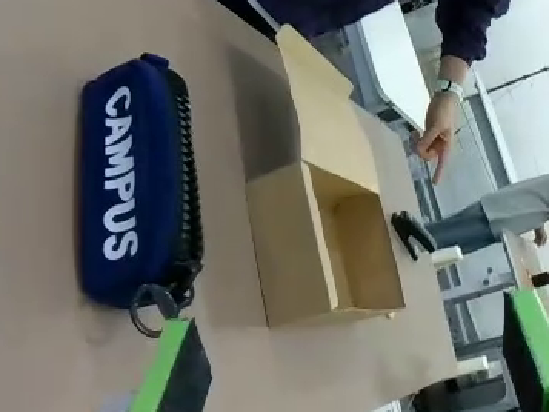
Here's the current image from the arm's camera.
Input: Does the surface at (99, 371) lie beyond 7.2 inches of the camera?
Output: Yes
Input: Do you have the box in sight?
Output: Yes
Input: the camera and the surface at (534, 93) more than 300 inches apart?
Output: No
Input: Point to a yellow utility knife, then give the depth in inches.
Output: No yellow utility knife in view, so I can't say.
